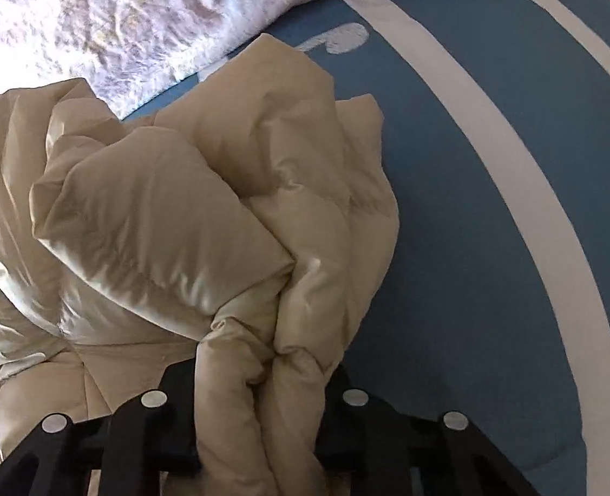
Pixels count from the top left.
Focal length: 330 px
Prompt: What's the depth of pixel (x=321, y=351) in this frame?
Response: 82 millimetres

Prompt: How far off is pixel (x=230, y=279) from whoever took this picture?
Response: 82 millimetres

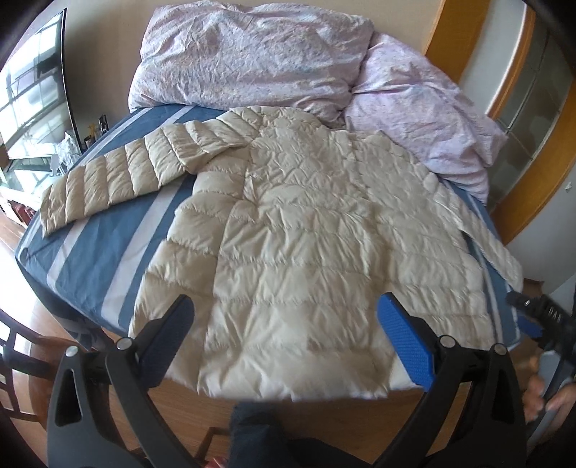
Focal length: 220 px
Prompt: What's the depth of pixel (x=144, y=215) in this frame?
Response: 263 millimetres

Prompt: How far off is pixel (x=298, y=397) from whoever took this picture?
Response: 155 millimetres

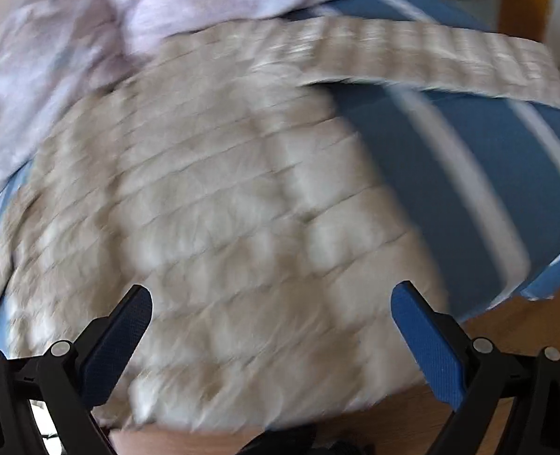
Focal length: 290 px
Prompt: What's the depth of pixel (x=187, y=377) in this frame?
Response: 143 millimetres

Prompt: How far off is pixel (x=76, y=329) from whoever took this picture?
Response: 183 millimetres

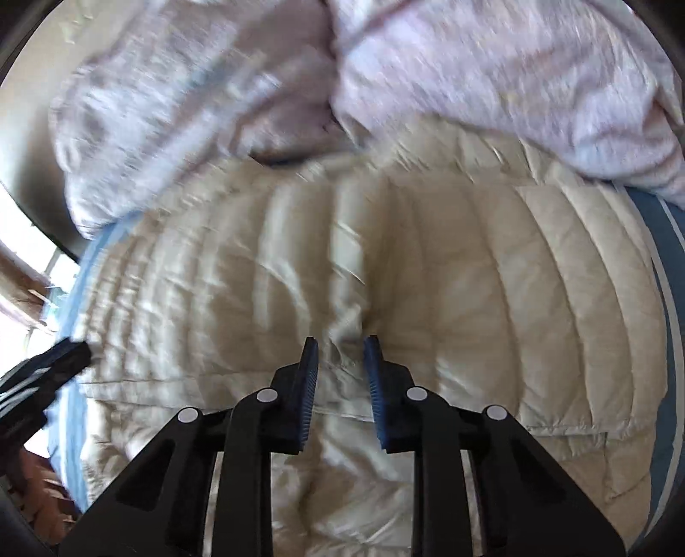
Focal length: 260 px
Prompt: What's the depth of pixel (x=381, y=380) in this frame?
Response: 86 millimetres

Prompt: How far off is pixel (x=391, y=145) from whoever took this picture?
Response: 203 millimetres

